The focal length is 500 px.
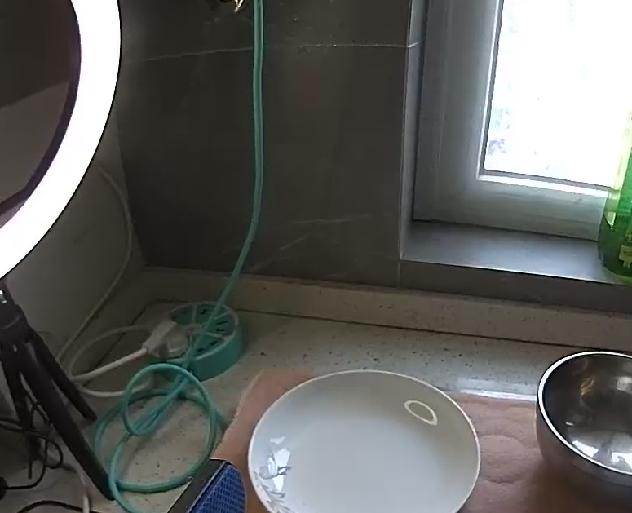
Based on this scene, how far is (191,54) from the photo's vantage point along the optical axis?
1.708 feet

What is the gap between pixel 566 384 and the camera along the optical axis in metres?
0.366

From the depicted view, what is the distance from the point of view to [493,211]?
0.622 meters

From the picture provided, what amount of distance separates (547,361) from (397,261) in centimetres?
20.9

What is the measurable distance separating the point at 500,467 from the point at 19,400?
0.431 m

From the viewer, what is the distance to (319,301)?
2.003 ft

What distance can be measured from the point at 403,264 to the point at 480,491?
0.287 meters

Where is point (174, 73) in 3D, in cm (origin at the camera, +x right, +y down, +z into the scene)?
(-17.1, -20.9, 53.8)

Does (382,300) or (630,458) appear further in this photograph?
(382,300)

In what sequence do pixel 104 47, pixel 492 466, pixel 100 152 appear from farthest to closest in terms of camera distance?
pixel 100 152 > pixel 492 466 > pixel 104 47

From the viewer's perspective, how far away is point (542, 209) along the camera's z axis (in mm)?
599

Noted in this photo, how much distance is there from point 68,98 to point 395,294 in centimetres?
40.9

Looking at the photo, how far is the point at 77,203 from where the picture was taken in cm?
54.1

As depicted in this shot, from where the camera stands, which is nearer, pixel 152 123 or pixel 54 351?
pixel 54 351

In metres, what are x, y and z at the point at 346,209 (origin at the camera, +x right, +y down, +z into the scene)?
(0.033, -0.053, 0.558)

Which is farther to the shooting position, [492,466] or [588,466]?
[492,466]

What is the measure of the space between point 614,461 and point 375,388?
0.218 metres

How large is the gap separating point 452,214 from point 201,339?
354 millimetres

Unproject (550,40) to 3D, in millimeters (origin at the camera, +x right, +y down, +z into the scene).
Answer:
(272, -280, 535)

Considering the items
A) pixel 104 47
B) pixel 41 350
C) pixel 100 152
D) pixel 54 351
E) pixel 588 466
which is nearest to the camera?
pixel 588 466

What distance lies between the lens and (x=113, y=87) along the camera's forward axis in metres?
0.343

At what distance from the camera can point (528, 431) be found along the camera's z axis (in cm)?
39.2

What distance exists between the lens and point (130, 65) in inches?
21.58
